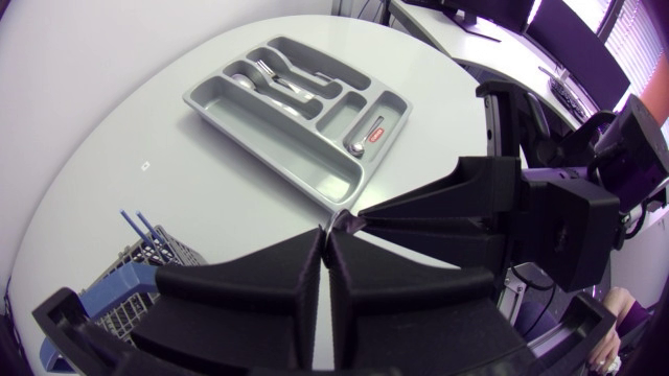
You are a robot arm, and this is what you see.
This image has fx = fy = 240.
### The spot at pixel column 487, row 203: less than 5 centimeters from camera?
Nope.

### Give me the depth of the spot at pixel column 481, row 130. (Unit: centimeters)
Roughly 48.7 centimeters.

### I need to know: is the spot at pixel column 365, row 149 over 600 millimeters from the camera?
Nope.

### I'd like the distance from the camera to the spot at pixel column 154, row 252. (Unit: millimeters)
The spot at pixel column 154, row 252 sits about 179 millimeters away.

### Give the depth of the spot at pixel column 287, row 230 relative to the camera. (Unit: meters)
The camera is 0.327 meters from the spot at pixel column 287, row 230.

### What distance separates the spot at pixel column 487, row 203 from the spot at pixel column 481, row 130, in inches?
Estimated: 19.9 inches.

